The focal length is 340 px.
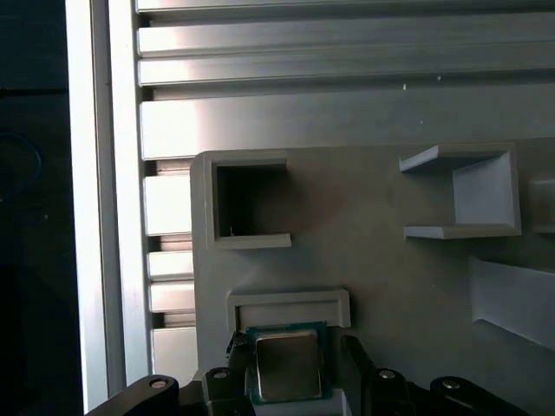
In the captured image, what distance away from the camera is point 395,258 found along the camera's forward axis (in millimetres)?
174

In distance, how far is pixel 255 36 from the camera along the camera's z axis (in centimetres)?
18.2

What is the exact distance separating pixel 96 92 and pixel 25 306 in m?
1.092

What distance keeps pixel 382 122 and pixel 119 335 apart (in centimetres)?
17.9

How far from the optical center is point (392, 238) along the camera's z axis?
0.174 metres

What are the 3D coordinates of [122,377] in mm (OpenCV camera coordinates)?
(-81, 86, 177)

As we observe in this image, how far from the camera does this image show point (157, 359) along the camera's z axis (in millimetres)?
176

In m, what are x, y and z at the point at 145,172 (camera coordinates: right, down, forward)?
(-0.070, -0.021, 0.181)

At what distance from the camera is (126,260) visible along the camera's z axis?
0.178 meters

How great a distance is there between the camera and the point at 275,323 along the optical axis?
16.2 cm

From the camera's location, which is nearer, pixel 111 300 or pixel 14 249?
pixel 111 300

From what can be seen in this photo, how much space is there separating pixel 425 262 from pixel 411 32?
4.87 inches

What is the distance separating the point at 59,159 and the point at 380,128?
110.2 cm

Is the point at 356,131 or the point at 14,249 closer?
the point at 356,131

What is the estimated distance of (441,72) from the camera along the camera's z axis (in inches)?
7.27

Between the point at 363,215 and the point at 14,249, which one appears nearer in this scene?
the point at 363,215

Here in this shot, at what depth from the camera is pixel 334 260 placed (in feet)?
0.568

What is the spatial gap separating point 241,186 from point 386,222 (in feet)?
0.248

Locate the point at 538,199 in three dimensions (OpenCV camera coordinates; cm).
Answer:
(13.3, -0.6, 17.3)

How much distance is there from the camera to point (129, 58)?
18.0cm

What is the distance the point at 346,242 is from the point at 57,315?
110.8cm
